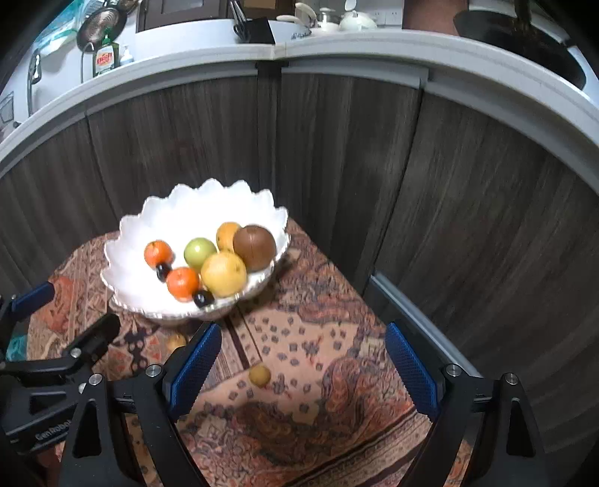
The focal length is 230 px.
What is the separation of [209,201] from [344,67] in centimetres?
32.6

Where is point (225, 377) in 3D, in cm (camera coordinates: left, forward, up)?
(8.4, 21.8, -13.0)

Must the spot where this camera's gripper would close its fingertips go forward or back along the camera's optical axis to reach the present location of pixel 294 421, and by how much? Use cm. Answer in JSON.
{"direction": "forward", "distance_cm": 5.9}

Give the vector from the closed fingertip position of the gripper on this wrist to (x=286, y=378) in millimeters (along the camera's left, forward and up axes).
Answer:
(18, 93, -91)

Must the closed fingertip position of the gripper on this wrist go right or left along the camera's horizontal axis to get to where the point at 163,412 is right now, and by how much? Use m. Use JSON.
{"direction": "left", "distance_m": 0.043}

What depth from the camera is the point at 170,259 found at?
31.4 centimetres

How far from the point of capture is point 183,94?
0.349 m

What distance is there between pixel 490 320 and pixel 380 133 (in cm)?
30.0

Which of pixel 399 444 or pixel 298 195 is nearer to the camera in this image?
pixel 399 444

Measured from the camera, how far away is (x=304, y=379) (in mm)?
222

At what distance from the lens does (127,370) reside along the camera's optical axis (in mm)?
199

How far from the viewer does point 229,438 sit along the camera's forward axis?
0.169m

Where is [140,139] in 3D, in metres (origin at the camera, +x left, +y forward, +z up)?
(0.348, 0.356, 0.253)

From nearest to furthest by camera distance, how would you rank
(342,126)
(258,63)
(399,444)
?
(399,444) < (342,126) < (258,63)

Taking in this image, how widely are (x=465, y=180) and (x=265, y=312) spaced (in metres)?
0.292

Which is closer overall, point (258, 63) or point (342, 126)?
point (342, 126)

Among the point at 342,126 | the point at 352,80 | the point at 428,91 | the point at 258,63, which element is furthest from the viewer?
the point at 258,63

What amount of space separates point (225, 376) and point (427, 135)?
366 mm

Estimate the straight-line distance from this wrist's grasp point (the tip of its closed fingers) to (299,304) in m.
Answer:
0.164

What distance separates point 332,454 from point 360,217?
0.350 m

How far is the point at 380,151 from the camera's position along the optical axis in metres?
0.293

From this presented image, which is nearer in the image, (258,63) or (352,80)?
(352,80)

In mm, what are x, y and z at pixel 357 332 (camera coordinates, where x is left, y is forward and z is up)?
(-66, 265, -90)

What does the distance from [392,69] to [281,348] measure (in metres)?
0.374

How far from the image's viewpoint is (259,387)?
0.212 meters

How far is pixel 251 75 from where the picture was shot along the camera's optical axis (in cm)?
39.6

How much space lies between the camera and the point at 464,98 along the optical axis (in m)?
0.159
